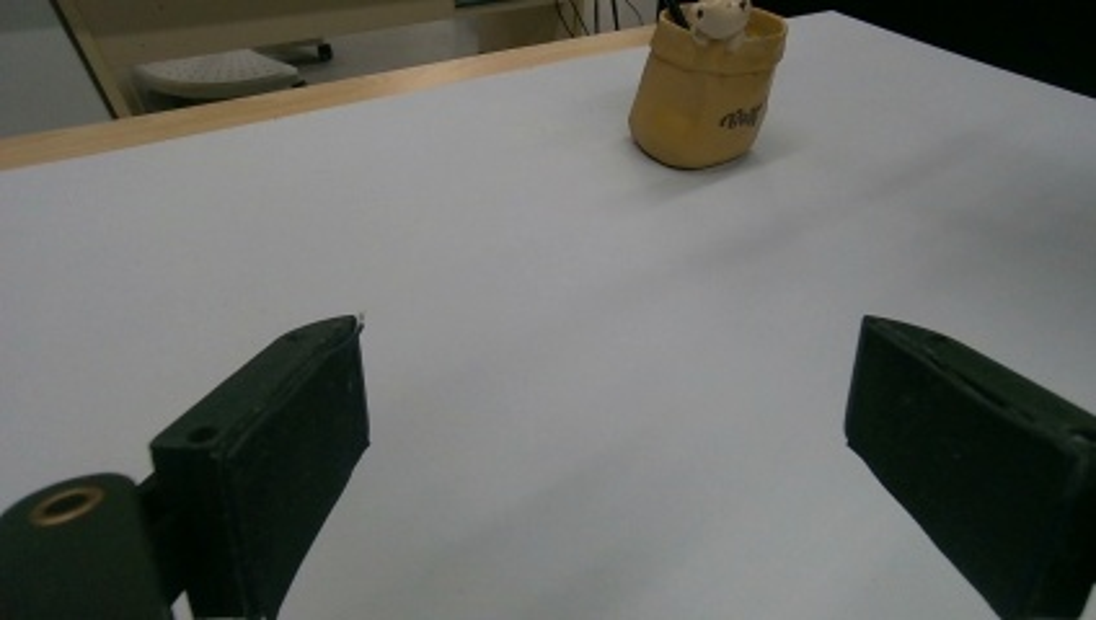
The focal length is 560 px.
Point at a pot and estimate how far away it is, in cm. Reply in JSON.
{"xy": [704, 99], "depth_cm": 31.7}
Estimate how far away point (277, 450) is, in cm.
6.5
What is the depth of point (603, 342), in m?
0.240
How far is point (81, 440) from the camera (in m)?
0.193
